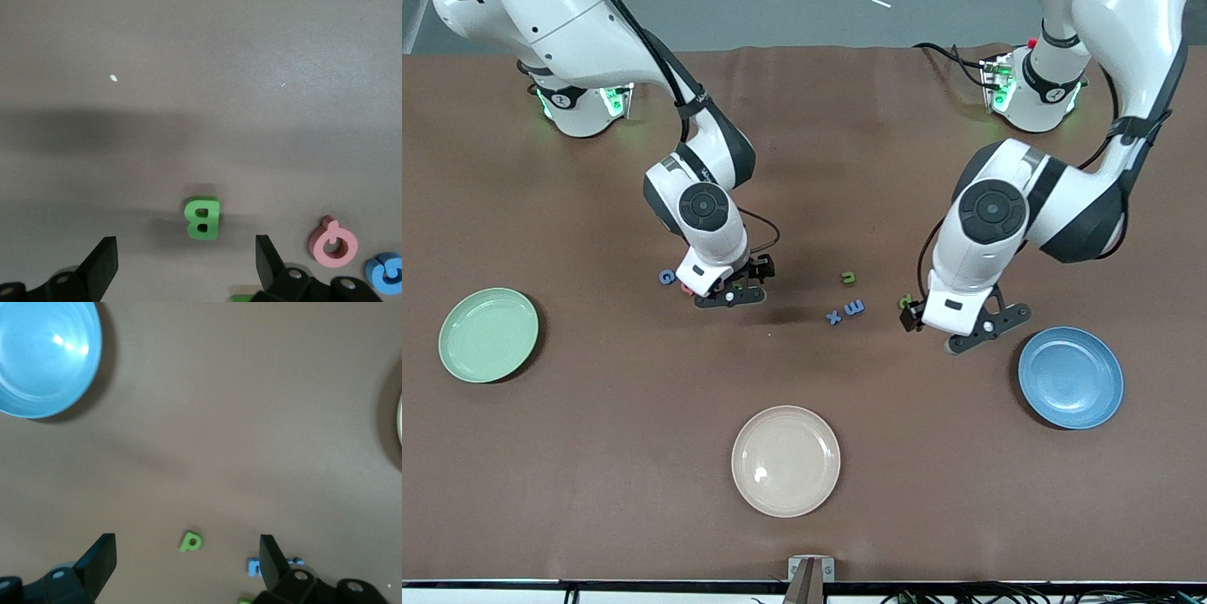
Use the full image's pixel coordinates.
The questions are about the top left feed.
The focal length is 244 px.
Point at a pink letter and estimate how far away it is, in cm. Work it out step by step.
Position in the image: (333, 242)
Edge pixels: (314, 231), (351, 260)
Size in pixels = √((351 − 314)² + (260 − 231)²) = 47 px
Physical size ≈ 3.5 cm
Distance from the camera = focal length × physical size / size in pixels = 244 × 3.5 / 47 = 18.2 cm
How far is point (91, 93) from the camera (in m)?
0.166
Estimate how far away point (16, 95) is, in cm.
16.8
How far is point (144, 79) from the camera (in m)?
0.164
